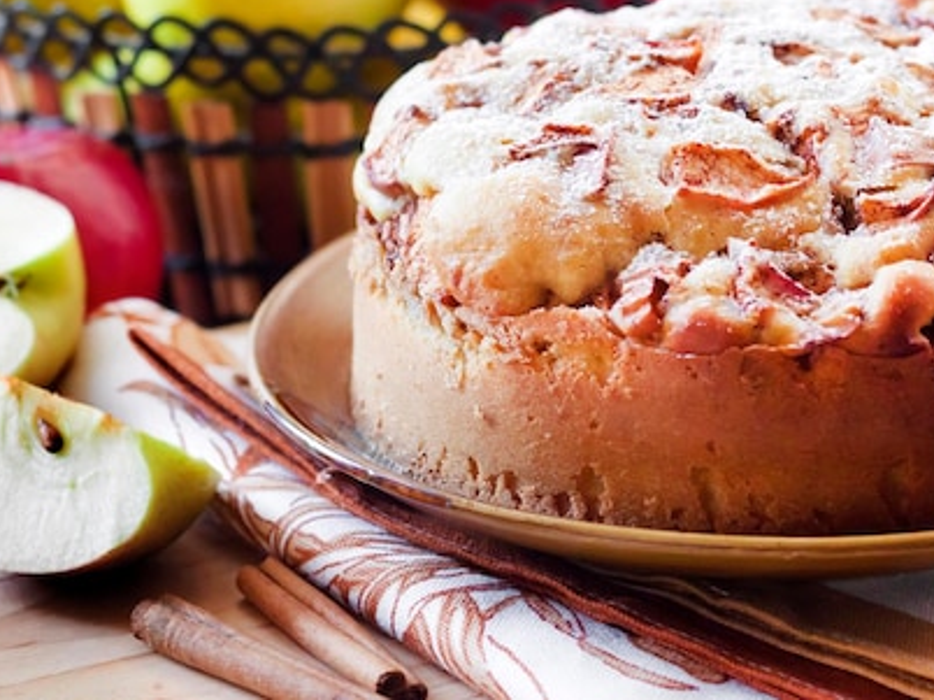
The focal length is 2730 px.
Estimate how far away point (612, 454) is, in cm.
54.5
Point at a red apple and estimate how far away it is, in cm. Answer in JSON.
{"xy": [56, 177], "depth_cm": 72.1}
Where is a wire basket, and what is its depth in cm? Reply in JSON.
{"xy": [298, 91], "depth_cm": 71.7}
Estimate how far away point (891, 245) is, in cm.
53.7
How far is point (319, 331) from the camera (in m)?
0.641
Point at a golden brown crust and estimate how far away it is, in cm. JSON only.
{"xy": [772, 268], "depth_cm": 53.6}
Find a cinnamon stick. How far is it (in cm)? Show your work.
Pixel: (314, 598)
Edge pixels: (263, 559), (384, 654)
Apparent size = sqrt((384 - 263)^2 + (654 - 559)^2) = 154 px
Actual size ≈ 3.3 cm
Distance = focal length * actual size / apparent size = 2730 * 3.3 / 154 = 58.5 cm
